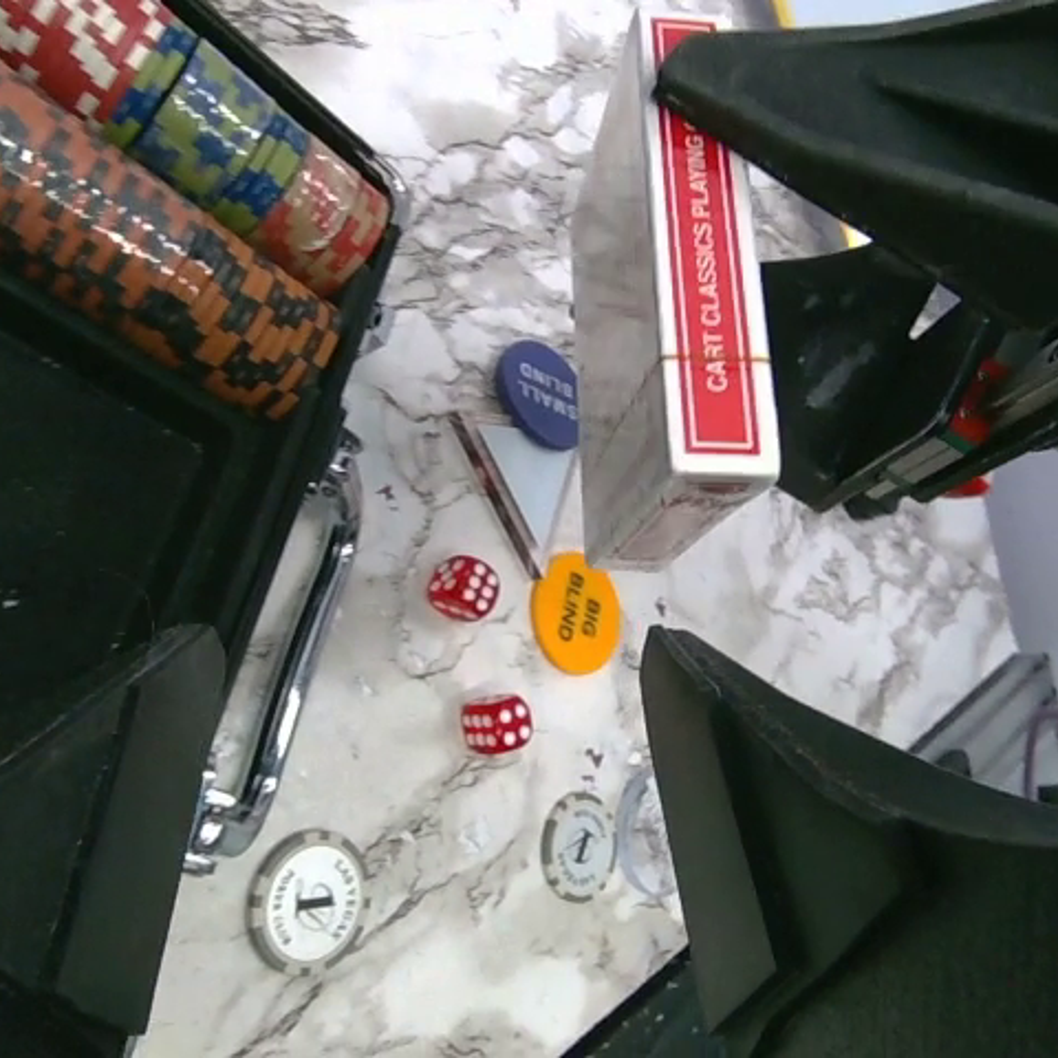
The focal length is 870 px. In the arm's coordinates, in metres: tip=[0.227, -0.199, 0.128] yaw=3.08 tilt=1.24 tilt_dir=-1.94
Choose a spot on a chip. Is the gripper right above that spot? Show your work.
Chip: at (311, 880)
Where the gripper would land: (157, 689)
Gap right in the image ≈ 0.050 m
Gap up in the image ≈ -0.053 m
Image right, in the arm's axes = (cos(yaw), sin(yaw)) = (cos(3.08), sin(3.08)) = (-0.998, 0.062)
Image up, in the arm's axes = (-sin(yaw), cos(yaw)) = (-0.062, -0.998)
Move = gap right · image right + gap up · image up = 0.050 · (-0.998, 0.062) + (-0.053) · (-0.062, -0.998) = (-0.047, 0.056) m
New position = tip + move = (0.227, -0.199) + (-0.047, 0.056) = (0.180, -0.143) m
Distance to move = √((-0.047)² + 0.056²) = 0.073 m
Lined up (within 0.02 m)? 0.073 ≥ 0.02, so no
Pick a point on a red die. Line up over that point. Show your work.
Red die: at (463, 589)
Where the gripper would land: (157, 689)
Gap right in the image ≈ 0.095 m
Gap up in the image ≈ 0.037 m
Image right, in the arm's axes = (cos(yaw), sin(yaw)) = (cos(3.08), sin(3.08)) = (-0.998, 0.062)
Image up, in the arm's axes = (-sin(yaw), cos(yaw)) = (-0.062, -0.998)
Move = gap right · image right + gap up · image up = 0.095 · (-0.998, 0.062) + 0.037 · (-0.062, -0.998) = (-0.097, -0.031) m
New position = tip + move = (0.227, -0.199) + (-0.097, -0.031) = (0.130, -0.230) m
Distance to move = √((-0.097)² + (-0.031)²) = 0.102 m
Lined up to begin with (within 0.02 m)? 0.102 ≥ 0.02, so no
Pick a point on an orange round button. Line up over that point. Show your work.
Orange round button: at (576, 611)
Where the gripper would land: (157, 689)
Gap right in the image ≈ 0.164 m
Gap up in the image ≈ 0.038 m
Image right, in the arm's axes = (cos(yaw), sin(yaw)) = (cos(3.08), sin(3.08)) = (-0.998, 0.062)
Image up, in the arm's axes = (-sin(yaw), cos(yaw)) = (-0.062, -0.998)
Move = gap right · image right + gap up · image up = 0.164 · (-0.998, 0.062) + 0.038 · (-0.062, -0.998) = (-0.166, -0.028) m
New position = tip + move = (0.227, -0.199) + (-0.166, -0.028) = (0.061, -0.227) m
Distance to move = √((-0.166)² + (-0.028)²) = 0.168 m
Lined up to begin with (within 0.02 m)? 0.168 ≥ 0.02, so no
